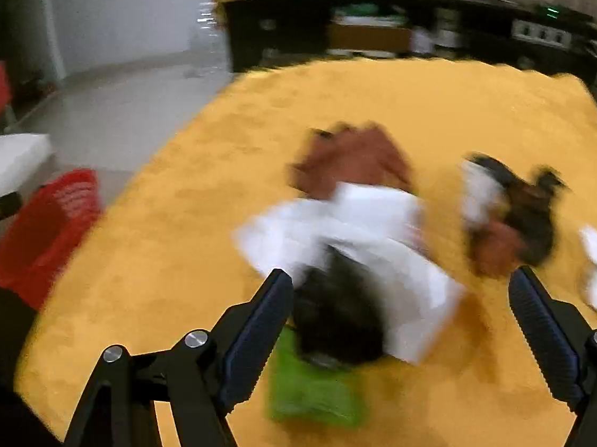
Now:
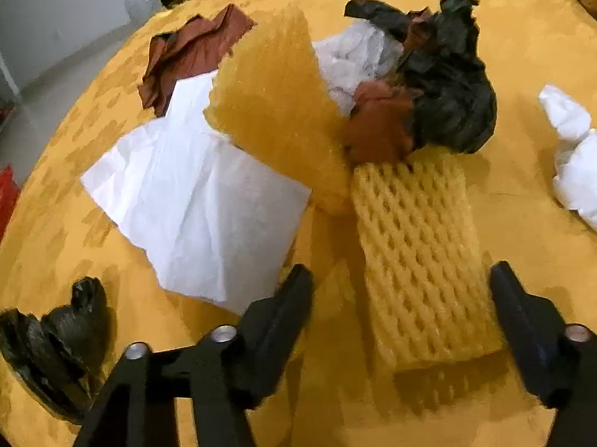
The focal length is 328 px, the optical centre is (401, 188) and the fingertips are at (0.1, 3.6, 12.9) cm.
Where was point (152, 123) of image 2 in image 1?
[306, 203]
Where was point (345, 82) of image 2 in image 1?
[469, 213]
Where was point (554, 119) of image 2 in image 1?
[590, 250]
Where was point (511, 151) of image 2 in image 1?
[559, 266]
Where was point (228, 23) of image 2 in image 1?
[376, 140]
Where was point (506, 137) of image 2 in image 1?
[557, 257]
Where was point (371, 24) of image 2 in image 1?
[488, 174]
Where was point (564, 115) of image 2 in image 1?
out of view
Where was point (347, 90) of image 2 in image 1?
[470, 219]
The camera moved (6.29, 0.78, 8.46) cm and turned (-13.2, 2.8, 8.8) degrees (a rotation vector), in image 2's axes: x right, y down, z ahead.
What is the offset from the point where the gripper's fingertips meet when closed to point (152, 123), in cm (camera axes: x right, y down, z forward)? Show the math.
Match in image 1: (306, 203)
Lens distortion: too large to triangulate
Estimated depth ≈ 15.2 cm
Right of the camera ≈ -15.0 cm
Down from the camera ≈ -4.0 cm
Offset = (right, down, depth) − fingertips = (-15.0, -4.0, 15.2) − (0.1, 3.6, 12.9) = (-15.1, -7.6, 2.3) cm
Between the fingers? no
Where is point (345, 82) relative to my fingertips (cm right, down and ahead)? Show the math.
Match in image 1: (469, 213)
Lens distortion: small
Corrected for the turn = (469, 213) rotated by (13.2, -2.8, -8.8) degrees = (450, 128)
Shift in x = 450 − 345 = 105 px
Pixels from centre = 450 − 401 = 49 px
Depth = (focal length × move right − pixels from centre × move ahead) / shift = (328 × 6.29 − 49 × 8.46) / 105 = (2063.12 − 414.54) / 105 = 1648.58 / 105 = 15.7 cm
Right of the camera ≈ -2.8 cm
Down from the camera ≈ -5.3 cm
Offset = (right, down, depth) − fingertips = (-2.8, -5.3, 15.7) − (0.1, 3.6, 12.9) = (-2.9, -8.9, 2.8) cm
Between the fingers? no
